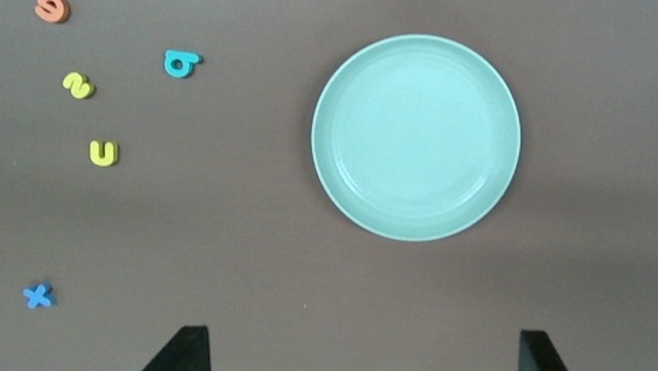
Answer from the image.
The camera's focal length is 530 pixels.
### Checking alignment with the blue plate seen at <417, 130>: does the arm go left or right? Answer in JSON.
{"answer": "right"}

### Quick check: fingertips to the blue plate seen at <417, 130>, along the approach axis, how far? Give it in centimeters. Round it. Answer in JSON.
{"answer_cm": 36}

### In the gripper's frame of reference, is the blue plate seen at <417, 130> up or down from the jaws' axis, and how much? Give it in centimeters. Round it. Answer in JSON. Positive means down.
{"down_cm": -4}

